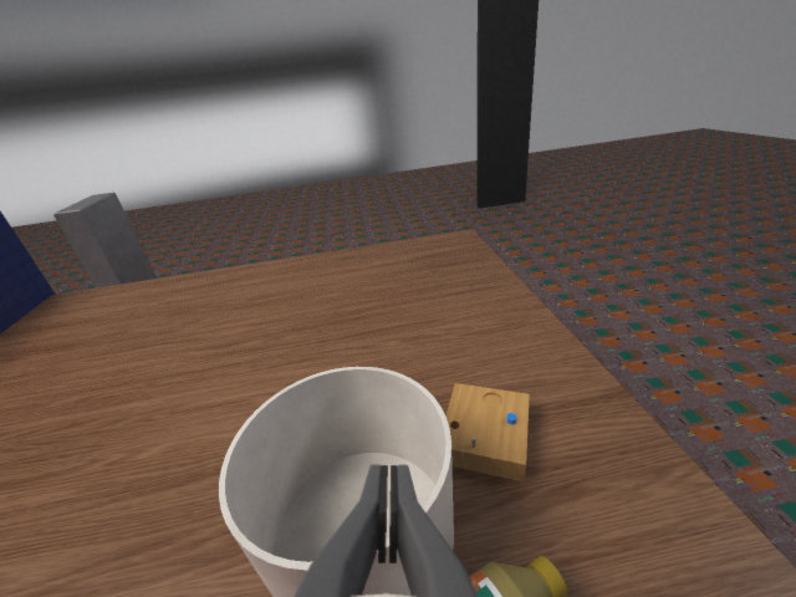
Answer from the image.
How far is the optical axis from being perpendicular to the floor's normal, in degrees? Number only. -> 31
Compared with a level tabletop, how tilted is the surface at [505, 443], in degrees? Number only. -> 0
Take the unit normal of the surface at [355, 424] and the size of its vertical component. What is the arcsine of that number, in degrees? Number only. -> 1
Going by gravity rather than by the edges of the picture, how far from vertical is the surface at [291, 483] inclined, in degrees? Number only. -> 1
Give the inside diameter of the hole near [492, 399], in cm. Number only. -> 2.4
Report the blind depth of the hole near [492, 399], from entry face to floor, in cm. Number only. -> 0.4
